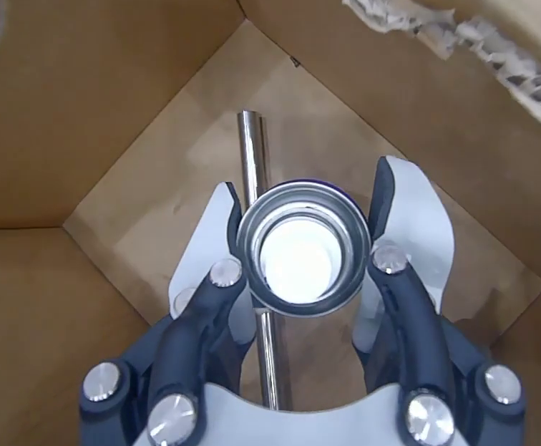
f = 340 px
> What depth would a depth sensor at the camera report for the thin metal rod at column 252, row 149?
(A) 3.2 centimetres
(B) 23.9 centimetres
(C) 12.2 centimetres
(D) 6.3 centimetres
B
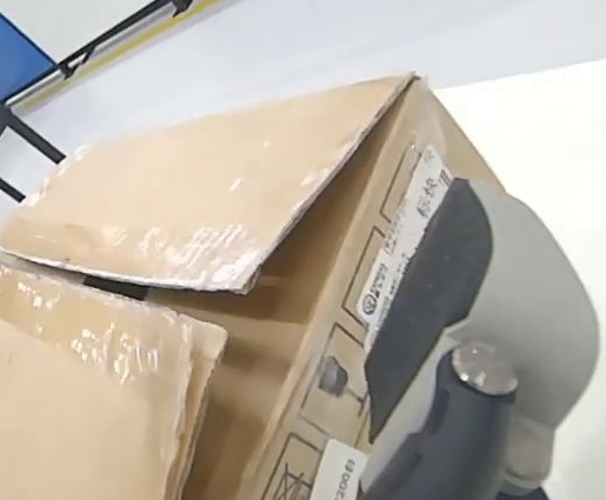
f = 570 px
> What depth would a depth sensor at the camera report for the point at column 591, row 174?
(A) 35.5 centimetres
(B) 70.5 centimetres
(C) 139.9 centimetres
A
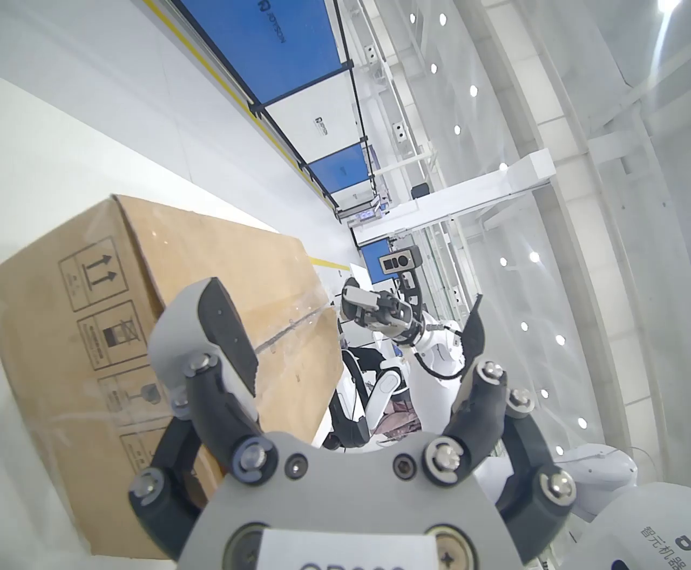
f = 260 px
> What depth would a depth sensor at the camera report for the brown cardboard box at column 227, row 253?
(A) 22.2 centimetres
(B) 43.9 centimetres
A
